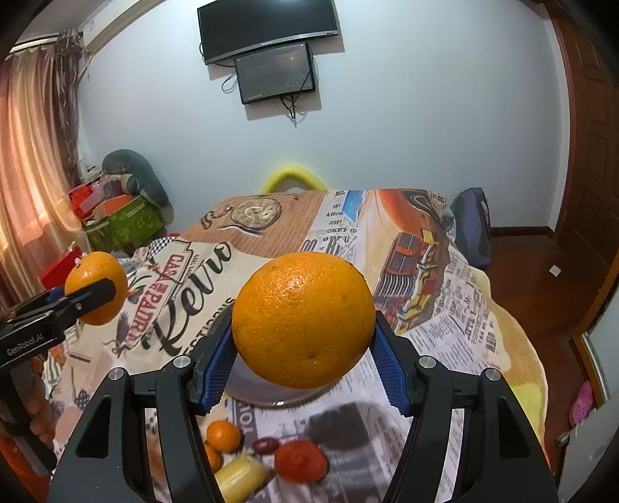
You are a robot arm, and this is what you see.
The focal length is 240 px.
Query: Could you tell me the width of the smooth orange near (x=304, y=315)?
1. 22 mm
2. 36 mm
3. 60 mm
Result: 3.
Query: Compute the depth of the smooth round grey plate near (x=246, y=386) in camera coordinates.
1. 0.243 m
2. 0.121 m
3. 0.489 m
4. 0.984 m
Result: 1.
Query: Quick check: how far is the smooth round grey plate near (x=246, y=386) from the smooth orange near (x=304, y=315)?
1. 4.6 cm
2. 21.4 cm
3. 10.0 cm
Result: 2.
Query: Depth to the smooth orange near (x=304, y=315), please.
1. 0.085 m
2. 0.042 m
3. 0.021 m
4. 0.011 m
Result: 1.
